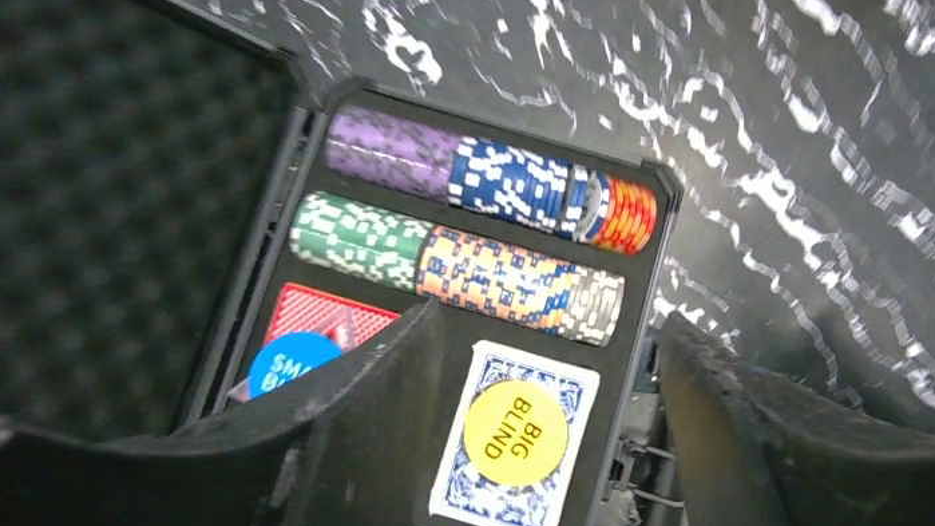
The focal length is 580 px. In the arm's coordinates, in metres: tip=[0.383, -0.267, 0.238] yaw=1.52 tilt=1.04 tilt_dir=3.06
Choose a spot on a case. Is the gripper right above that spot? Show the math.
Case: pixel (162, 162)
Where the gripper would land: (536, 331)
Offset right in the picture ≈ -0.195 m
Offset up in the picture ≈ 0.085 m
Picture right, in the arm's axes = (cos(yaw), sin(yaw)) = (cos(1.52), sin(1.52)) = (0.051, 0.999)
Picture up, in the arm's axes = (-sin(yaw), cos(yaw)) = (-0.999, 0.051)
Move = offset right × picture right + offset up × picture up = -0.195 × (0.051, 0.999) + 0.085 × (-0.999, 0.051) = (-0.095, -0.190) m
Goal = tip + move = (0.383, -0.267) + (-0.095, -0.190) = (0.288, -0.457) m
Length of the move = √((-0.095)² + (-0.190)²) = 0.212 m
Lined up (within 0.02 m)? 0.212 ≥ 0.02, so no
